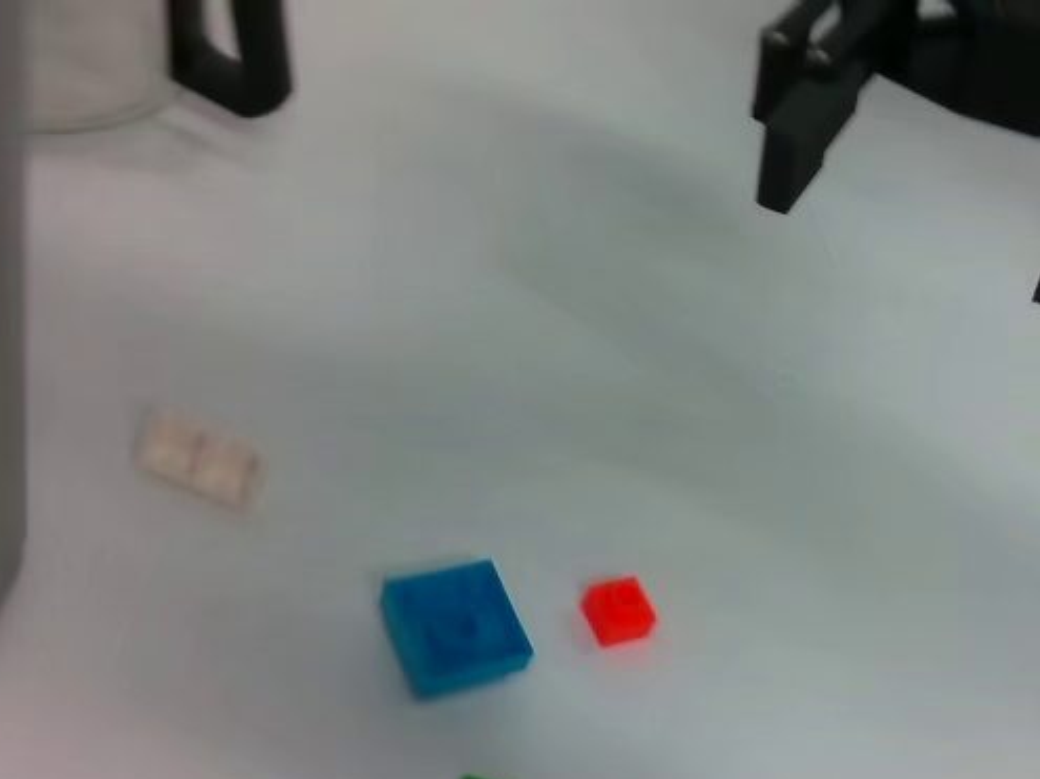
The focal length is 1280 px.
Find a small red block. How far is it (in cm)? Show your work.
Position in the image: (616, 607)
Edges: (604, 581), (633, 640)
Size in pixels = √((633 - 604)² + (640 - 581)²) = 66 px
Actual size ≈ 1.8 cm
Distance = focal length × actual size / size in pixels = 1280 × 1.8 / 66 = 34.9 cm
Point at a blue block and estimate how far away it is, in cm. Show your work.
Position in the image: (452, 624)
Edges: (393, 646), (511, 607)
Size in pixels = √((511 - 393)² + (646 - 607)²) = 124 px
Actual size ≈ 3.3 cm
Distance = focal length × actual size / size in pixels = 1280 × 3.3 / 124 = 34.1 cm
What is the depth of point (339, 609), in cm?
34.3
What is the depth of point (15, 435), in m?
0.275
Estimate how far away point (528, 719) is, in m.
0.340
